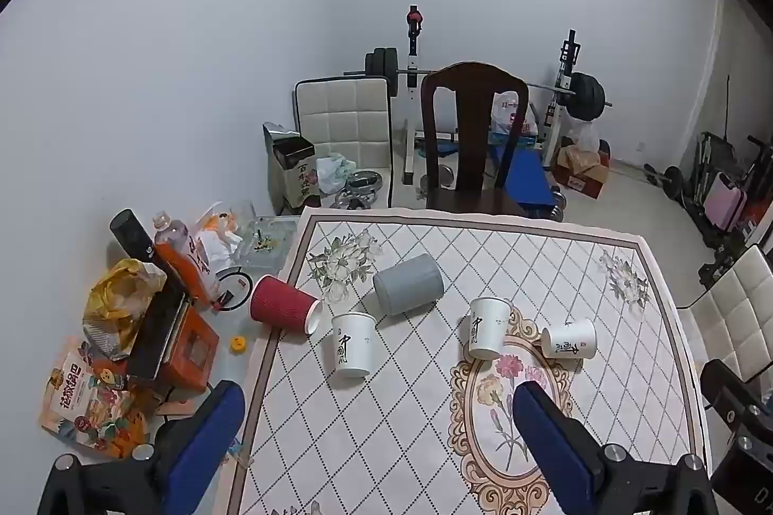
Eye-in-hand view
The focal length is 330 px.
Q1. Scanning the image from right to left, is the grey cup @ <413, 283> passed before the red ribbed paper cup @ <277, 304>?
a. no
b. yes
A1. b.

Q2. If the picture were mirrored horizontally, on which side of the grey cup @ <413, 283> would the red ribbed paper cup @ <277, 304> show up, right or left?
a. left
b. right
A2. b.

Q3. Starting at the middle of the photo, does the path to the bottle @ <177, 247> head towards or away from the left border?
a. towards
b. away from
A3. a.

